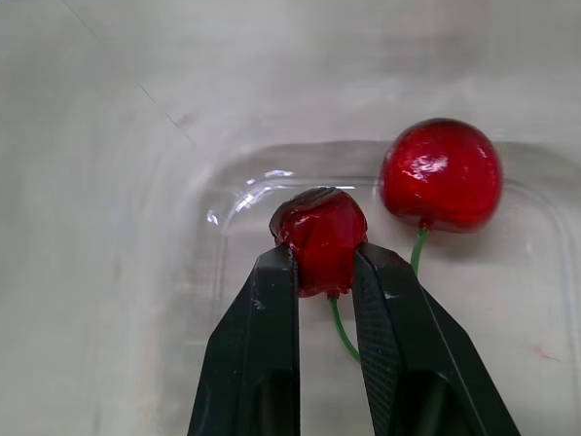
Could you estimate how far the surface at (341, 325) is from the camera? (in inches) A rough figure will do. 4 in.
Range to the surface at (124, 47)? (in inches) A rough figure will do. 6 in.
Pick the nearer of the surface at (374, 263) and the surface at (375, 36). The surface at (374, 263).
Is the camera more than 10 in away from the surface at (123, 391)? True or false? False.
Where along the depth axis is the surface at (553, 274), counting from the camera? (in inches) A rough figure will do. 4 in.
The surface at (60, 389) is how far from the camera? (in inches) A rough figure will do. 5 in.
